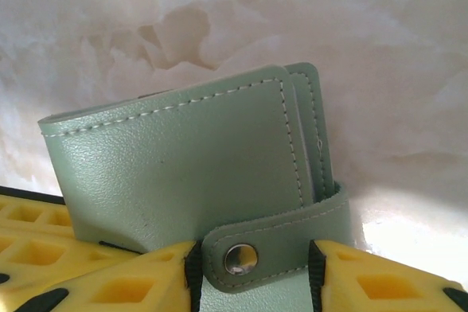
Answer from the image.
Which way, and how far, should the hand shift sideways to be centered on the snap strap seen at column 278, row 233?
Answer:
right 0.6 cm
Gripper-frame vertical error to the snap strap seen at column 278, row 233?
Answer:
up 0.8 cm
How far does the camera sit from the snap strap seen at column 278, row 233?
A) 15.7 cm B) 9.1 cm
Answer:
B) 9.1 cm
